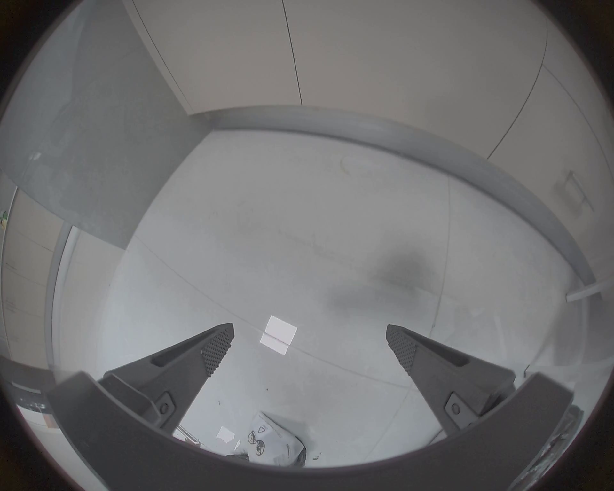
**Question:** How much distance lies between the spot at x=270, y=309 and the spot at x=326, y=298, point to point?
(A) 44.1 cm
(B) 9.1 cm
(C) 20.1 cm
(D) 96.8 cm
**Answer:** (B) 9.1 cm

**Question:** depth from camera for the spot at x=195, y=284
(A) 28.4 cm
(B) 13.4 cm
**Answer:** (A) 28.4 cm

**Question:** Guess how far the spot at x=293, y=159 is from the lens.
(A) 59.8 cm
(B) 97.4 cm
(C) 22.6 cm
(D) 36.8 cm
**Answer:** (D) 36.8 cm

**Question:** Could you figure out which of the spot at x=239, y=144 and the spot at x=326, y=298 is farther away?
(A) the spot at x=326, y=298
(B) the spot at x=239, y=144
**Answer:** (B) the spot at x=239, y=144

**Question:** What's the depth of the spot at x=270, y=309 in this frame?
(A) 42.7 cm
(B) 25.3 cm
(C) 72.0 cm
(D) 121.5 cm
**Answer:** (B) 25.3 cm

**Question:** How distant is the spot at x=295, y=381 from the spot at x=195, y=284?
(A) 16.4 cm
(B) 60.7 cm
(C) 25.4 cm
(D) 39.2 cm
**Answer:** (C) 25.4 cm

